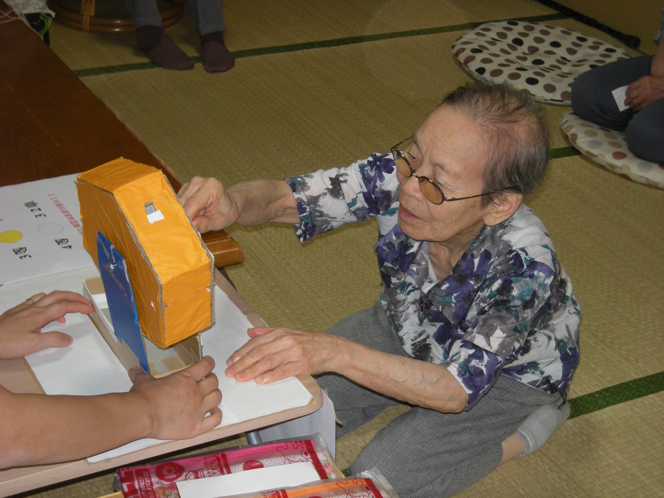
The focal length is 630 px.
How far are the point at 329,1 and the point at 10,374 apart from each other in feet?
10.7

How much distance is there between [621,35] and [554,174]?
1.69 meters

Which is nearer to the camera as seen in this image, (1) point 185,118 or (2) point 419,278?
(2) point 419,278

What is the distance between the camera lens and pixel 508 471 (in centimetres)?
148

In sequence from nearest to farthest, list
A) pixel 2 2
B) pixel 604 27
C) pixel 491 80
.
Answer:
pixel 2 2
pixel 491 80
pixel 604 27

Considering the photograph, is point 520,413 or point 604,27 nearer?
point 520,413

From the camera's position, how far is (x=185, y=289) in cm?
72

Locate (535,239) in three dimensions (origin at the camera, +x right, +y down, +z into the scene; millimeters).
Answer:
(362, -16, 1125)

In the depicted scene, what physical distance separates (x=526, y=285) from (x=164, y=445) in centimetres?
64

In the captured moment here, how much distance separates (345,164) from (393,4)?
1764mm

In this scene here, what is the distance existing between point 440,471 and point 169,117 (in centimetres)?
187

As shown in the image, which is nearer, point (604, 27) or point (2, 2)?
point (2, 2)

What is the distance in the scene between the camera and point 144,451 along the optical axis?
0.77m

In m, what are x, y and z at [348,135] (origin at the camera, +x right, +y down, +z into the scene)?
(0.07, -0.47, 2.60)

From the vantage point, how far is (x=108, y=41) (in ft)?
10.0

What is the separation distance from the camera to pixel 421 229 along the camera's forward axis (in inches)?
45.2

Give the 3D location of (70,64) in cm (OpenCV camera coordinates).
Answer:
(-117, -82, 283)

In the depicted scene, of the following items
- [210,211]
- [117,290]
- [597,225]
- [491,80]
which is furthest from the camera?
[491,80]

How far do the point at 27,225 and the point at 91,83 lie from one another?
1.85 meters

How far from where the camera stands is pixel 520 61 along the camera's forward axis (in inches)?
123

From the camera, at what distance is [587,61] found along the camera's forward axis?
3.20 m

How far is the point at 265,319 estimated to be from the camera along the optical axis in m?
1.81

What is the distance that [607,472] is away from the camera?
1498mm
